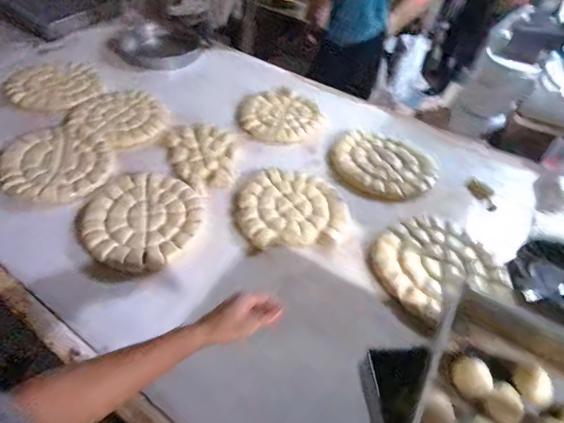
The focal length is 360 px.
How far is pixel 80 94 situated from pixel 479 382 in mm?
1258

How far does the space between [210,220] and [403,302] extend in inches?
17.69

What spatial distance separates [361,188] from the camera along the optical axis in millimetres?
994

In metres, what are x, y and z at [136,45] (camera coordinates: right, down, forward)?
(-0.598, -0.680, 1.432)

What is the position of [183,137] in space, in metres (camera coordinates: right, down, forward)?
(-0.289, -0.215, 1.026)

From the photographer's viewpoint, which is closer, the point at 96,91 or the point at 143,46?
the point at 96,91

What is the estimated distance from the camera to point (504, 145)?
2.442m

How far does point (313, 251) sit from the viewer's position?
0.809 m

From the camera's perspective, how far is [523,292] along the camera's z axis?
775 mm

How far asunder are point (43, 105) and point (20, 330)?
76.2 cm

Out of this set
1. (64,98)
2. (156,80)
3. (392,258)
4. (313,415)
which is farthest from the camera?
(156,80)

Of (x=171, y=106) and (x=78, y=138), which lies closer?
(x=78, y=138)

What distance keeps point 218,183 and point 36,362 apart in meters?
0.534

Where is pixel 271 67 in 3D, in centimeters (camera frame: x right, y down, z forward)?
(-4.3, -55.6, 137.6)

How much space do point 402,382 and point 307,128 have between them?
2.657ft

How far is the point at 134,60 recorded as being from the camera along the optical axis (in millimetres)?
1433

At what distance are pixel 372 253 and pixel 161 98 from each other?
1018 millimetres

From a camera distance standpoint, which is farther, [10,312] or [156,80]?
[156,80]

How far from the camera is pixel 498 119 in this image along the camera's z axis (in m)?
2.376

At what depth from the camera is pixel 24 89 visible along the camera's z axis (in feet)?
3.543

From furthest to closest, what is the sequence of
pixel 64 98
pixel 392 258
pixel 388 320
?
pixel 64 98 > pixel 392 258 > pixel 388 320

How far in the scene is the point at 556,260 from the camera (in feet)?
2.844

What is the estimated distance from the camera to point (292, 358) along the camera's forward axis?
0.651 metres
